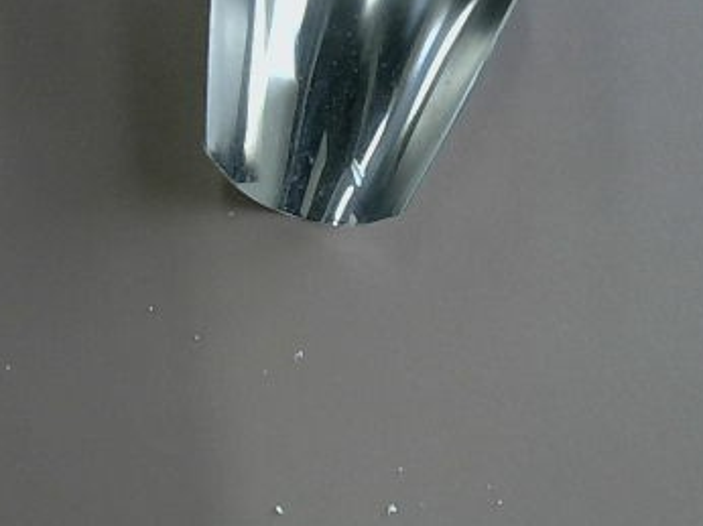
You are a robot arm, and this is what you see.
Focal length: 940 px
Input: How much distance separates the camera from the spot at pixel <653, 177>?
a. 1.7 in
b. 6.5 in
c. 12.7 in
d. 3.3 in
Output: c.
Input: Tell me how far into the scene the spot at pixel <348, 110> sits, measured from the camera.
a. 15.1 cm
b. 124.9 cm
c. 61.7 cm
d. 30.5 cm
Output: d.
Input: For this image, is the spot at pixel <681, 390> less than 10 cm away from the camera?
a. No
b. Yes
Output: a.
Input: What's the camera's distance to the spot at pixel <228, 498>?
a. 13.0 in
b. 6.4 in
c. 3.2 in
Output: a.
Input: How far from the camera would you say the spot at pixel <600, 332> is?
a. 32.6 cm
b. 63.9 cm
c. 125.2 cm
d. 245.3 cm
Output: a.
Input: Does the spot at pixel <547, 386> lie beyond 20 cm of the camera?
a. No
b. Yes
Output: b.
